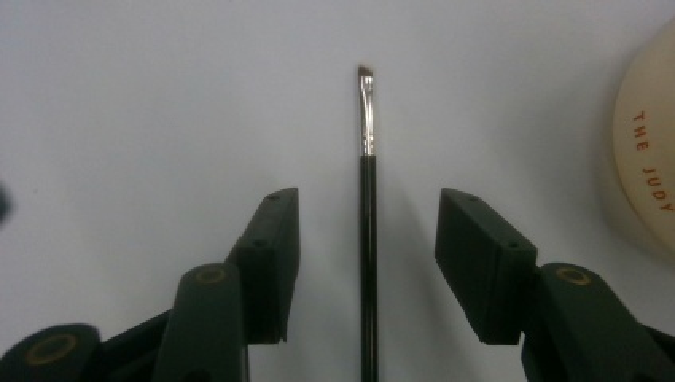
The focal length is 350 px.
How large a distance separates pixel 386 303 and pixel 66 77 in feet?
0.511

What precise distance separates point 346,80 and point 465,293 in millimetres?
91

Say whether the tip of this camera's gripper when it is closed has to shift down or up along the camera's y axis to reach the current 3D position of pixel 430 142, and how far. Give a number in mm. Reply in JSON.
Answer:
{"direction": "up", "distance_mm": 25}

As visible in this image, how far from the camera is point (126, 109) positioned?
0.137 meters

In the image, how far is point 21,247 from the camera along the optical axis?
133 mm

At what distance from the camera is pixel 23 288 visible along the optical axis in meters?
0.131

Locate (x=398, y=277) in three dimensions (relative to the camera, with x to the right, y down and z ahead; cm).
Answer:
(2.3, 3.2, 12.9)

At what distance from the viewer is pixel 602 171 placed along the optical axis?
5.15 inches

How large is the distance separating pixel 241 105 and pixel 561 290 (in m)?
0.120

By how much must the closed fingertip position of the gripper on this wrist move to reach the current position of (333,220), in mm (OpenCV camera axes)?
(-10, 5, 19)

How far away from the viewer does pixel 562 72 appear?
13.5 cm

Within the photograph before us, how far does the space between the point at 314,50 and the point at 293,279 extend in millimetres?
93

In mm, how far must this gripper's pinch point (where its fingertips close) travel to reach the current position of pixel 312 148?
36

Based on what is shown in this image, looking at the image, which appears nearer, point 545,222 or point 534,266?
point 534,266

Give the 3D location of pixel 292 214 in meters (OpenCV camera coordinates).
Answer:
(-0.012, 0.006, 0.092)

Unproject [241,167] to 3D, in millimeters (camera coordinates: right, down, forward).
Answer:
(-37, -9, 134)

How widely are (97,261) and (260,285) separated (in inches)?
3.87

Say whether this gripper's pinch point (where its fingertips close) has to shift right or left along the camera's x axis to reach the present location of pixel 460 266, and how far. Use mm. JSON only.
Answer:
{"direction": "right", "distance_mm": 22}

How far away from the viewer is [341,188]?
0.133 metres

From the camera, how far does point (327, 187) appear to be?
133mm

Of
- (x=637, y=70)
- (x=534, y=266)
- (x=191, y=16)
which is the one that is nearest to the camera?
(x=534, y=266)

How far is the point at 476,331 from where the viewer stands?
78mm

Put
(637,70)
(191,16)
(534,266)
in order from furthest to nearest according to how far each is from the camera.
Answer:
(191,16) → (637,70) → (534,266)

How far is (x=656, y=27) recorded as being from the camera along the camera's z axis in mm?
136

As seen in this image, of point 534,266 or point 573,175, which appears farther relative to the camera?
point 573,175
